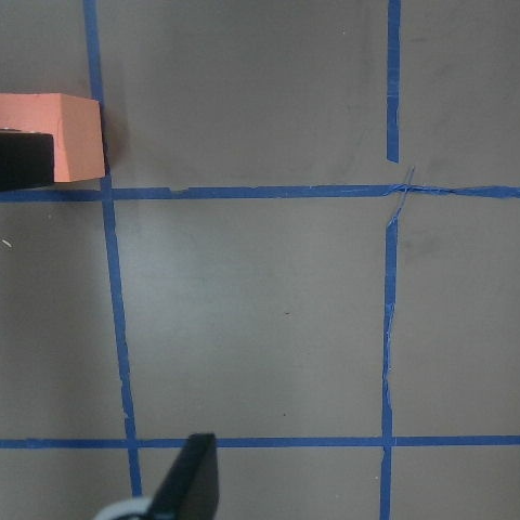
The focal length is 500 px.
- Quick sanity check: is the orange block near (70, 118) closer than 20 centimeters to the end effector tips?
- Nope.
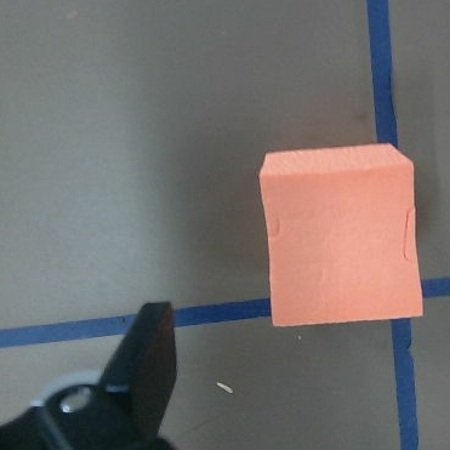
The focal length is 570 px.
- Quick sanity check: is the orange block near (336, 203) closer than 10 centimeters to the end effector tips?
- Yep.
